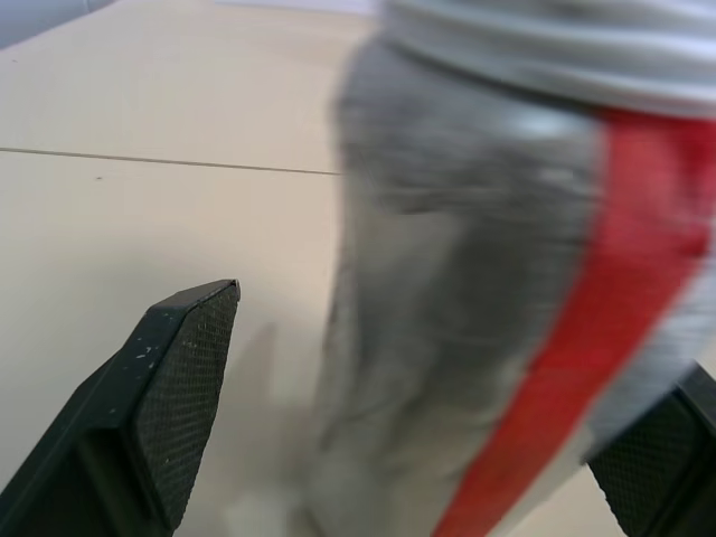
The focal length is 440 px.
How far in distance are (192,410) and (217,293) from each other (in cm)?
2.3

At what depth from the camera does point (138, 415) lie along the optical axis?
59mm

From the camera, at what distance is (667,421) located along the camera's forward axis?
0.065 m

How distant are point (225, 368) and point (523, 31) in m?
0.085

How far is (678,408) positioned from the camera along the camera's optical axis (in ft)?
0.208

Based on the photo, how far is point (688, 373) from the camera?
64 mm

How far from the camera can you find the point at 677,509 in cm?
6.3

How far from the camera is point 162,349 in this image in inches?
2.58

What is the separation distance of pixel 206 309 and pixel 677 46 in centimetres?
8.0

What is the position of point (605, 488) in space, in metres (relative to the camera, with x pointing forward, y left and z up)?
(0.075, -0.043, -0.038)

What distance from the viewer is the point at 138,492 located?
0.201ft

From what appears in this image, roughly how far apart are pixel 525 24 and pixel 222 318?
2.88 inches

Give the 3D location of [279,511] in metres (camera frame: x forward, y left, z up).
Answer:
(0.095, 0.017, -0.052)

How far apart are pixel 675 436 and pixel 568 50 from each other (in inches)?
2.25

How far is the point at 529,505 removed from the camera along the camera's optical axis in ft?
0.243

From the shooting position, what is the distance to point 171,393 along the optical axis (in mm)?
67

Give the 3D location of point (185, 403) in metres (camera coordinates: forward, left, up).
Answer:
(0.071, 0.027, -0.021)
